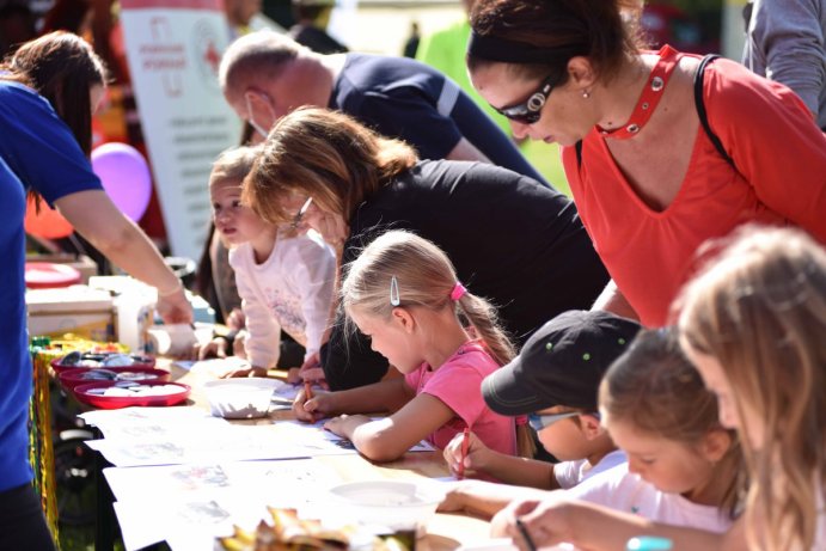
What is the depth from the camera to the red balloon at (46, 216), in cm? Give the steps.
Edges: (25, 229), (73, 229)
Physical span parallel to the image plane ≈ 20.8 cm
Span in pixels = 73 − 25 = 48 px
Focal length ≈ 1160 px
Distance = focal length × physical span / span in pixels = 1160 × 20.8 / 48 = 502.7 cm
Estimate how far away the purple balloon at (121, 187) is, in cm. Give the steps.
Edges: (97, 146), (139, 221)
Physical span parallel to the image plane ≈ 41.0 cm
Span in pixels = √((139 − 97)² + (221 − 146)²) = 86 px
Distance = focal length × physical span / span in pixels = 1160 × 41.0 / 86 = 553.0 cm
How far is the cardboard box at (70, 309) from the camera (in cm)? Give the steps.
Edges: (27, 312), (114, 312)
Physical span parallel to the image plane ≈ 30.4 cm
Span in pixels = 114 − 27 = 87 px
Distance = focal length × physical span / span in pixels = 1160 × 30.4 / 87 = 405.3 cm
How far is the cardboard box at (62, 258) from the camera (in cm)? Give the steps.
Edges: (26, 262), (98, 270)
Physical span parallel to the image plane ≈ 32.2 cm
Span in pixels = √((98 − 26)² + (270 − 262)²) = 72 px
Distance = focal length × physical span / span in pixels = 1160 × 32.2 / 72 = 518.8 cm
